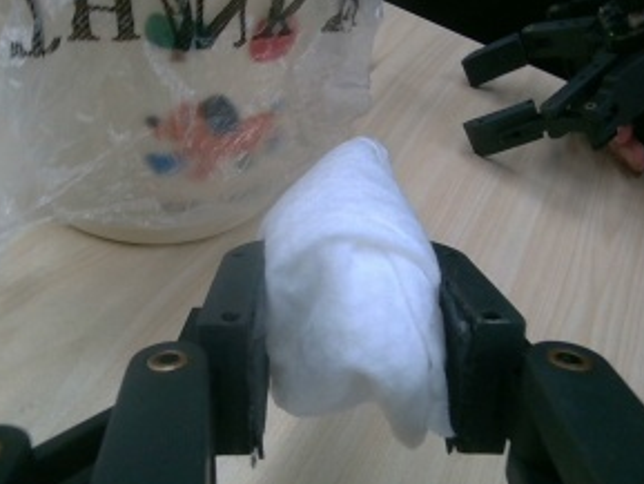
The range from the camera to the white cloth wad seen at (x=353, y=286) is 8.5 centimetres.
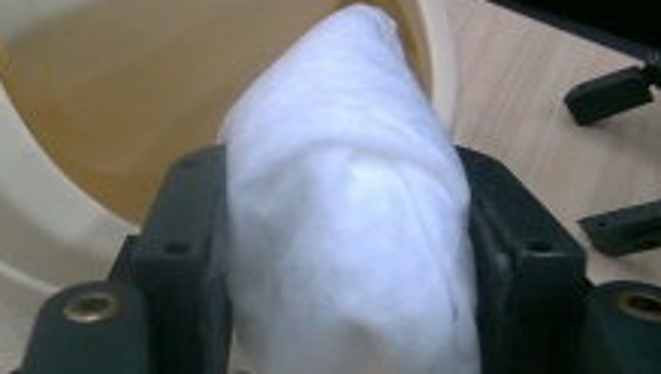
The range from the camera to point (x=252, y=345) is 9.2 centimetres.
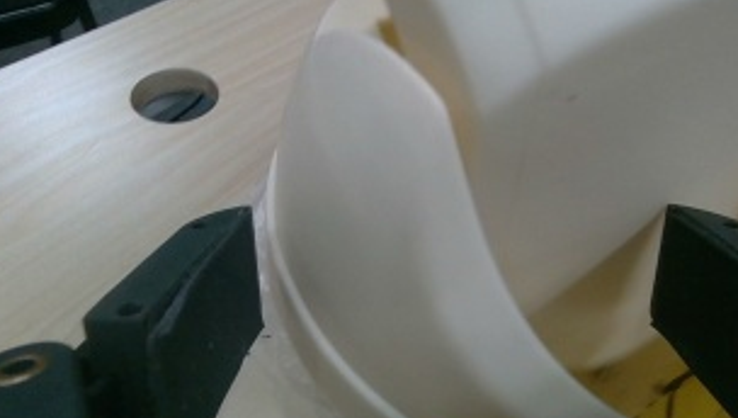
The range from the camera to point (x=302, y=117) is 9.0 centimetres.
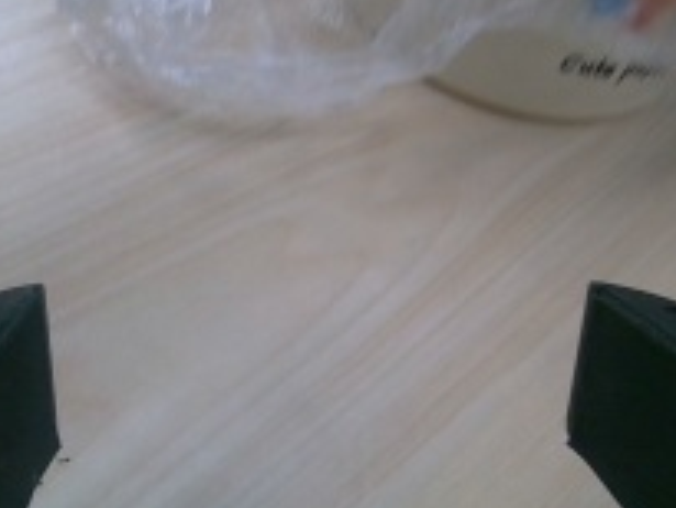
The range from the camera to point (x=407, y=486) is 16.4 centimetres.
